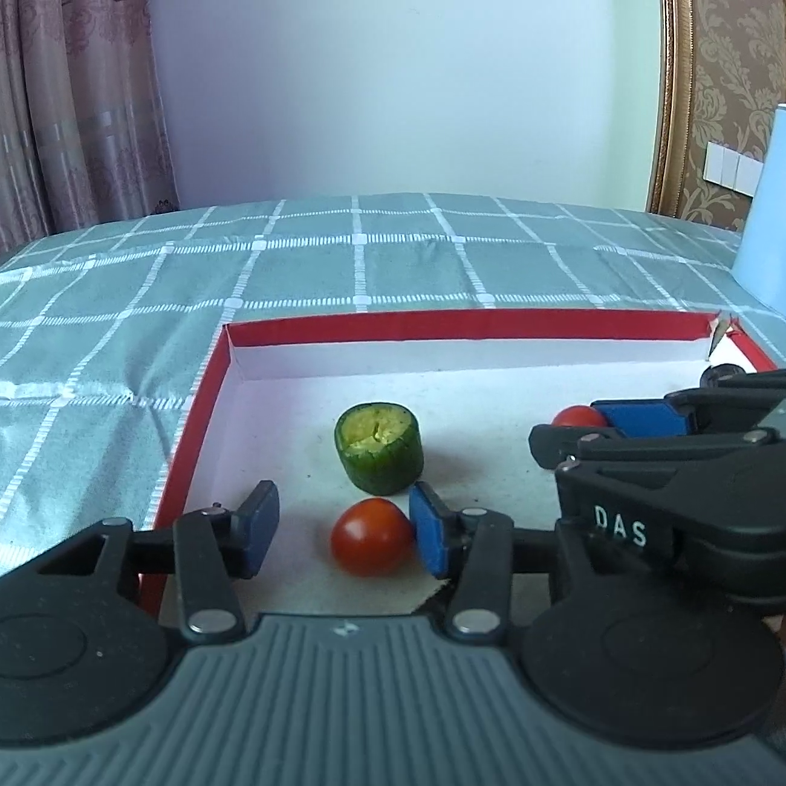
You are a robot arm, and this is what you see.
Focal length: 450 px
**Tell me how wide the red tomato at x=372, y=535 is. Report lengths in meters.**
0.028 meters

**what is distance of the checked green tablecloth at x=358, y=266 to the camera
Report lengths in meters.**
0.354 meters

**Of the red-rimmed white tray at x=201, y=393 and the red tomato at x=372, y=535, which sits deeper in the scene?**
the red-rimmed white tray

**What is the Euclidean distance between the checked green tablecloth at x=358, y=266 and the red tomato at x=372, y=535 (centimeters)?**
25.8 centimeters

